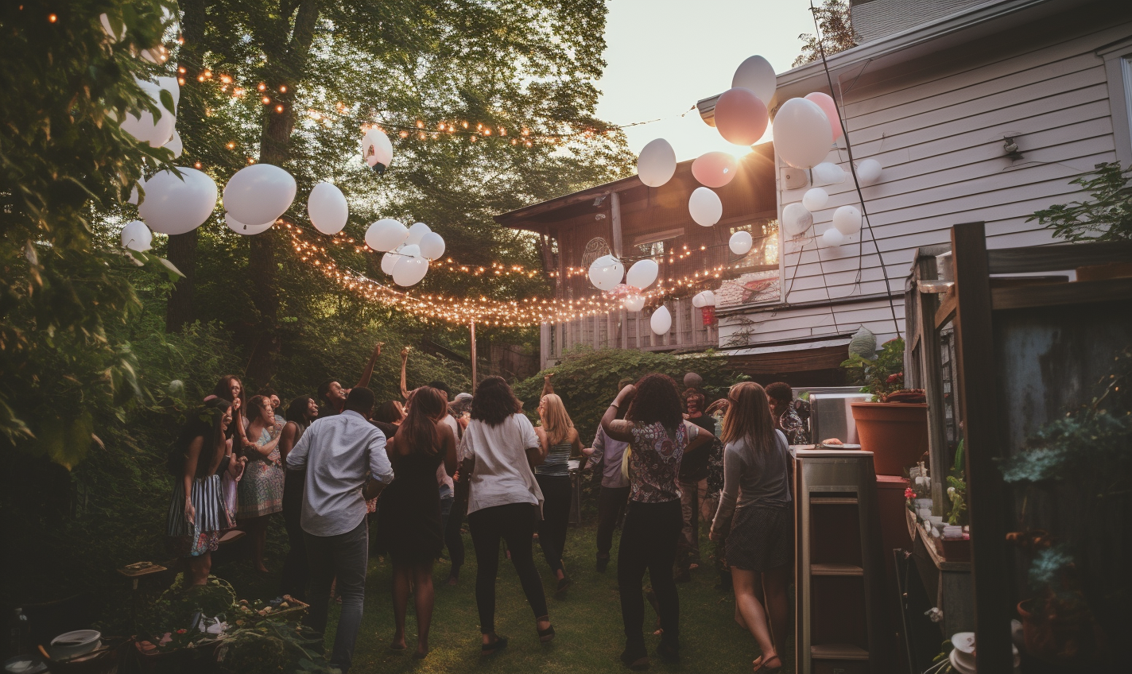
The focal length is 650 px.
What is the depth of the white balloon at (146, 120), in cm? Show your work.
Edge pixels: (157, 77), (157, 147)
True span ≈ 37.2 cm
Span in pixels = 147 - 77 = 70 px
Depth = focal length · true span / span in pixels = 650 · 37.2 / 70 = 345.4 cm
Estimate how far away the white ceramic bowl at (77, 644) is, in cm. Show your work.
Edge pixels: (48, 651), (101, 635)
True span ≈ 24.0 cm
Span in pixels = √((101 - 48)² + (651 - 635)²) = 55 px
Depth = focal length · true span / span in pixels = 650 · 24.0 / 55 = 283.6 cm
